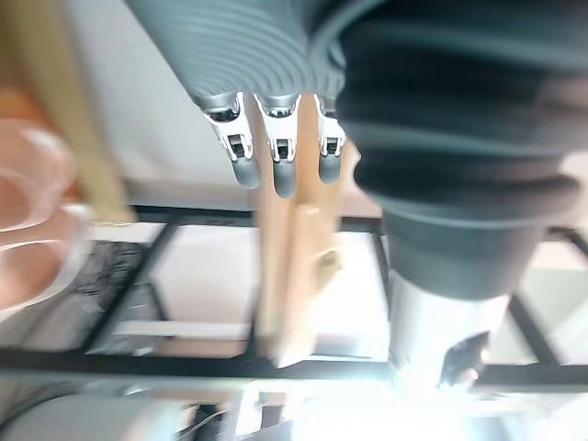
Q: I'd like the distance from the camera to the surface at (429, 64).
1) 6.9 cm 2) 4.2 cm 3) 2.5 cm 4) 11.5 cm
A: 2) 4.2 cm
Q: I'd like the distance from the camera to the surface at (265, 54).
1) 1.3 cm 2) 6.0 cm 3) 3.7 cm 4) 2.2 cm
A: 2) 6.0 cm
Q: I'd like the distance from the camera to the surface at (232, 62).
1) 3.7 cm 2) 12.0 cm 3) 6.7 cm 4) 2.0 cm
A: 3) 6.7 cm
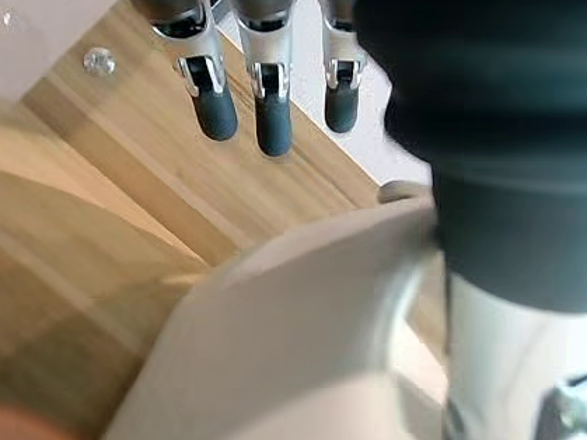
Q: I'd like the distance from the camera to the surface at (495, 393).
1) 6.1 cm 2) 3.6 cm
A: 1) 6.1 cm
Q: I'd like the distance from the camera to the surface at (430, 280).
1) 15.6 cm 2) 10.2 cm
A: 1) 15.6 cm
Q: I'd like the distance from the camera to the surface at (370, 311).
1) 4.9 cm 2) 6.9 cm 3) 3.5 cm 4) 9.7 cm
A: 2) 6.9 cm
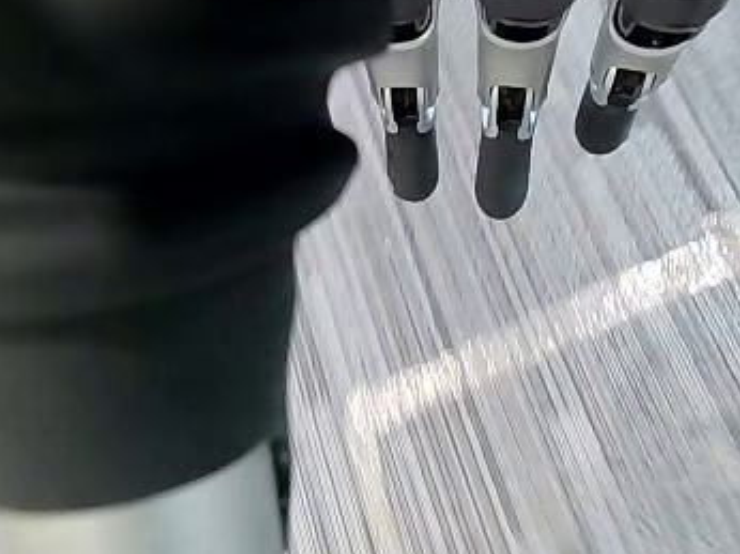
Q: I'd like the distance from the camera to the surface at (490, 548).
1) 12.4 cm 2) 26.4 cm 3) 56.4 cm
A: 3) 56.4 cm
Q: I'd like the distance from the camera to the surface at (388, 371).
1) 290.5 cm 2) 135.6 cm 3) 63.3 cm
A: 3) 63.3 cm
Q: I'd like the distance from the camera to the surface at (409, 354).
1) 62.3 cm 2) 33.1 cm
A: 1) 62.3 cm
